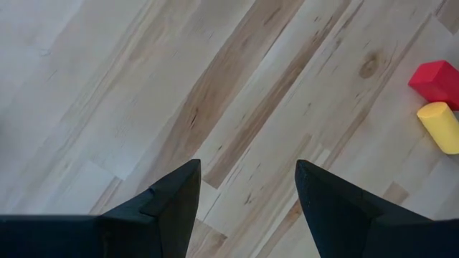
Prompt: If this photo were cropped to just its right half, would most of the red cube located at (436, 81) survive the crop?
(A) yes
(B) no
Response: (A) yes

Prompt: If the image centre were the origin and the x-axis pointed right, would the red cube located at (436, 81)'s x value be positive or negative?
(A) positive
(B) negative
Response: (A) positive

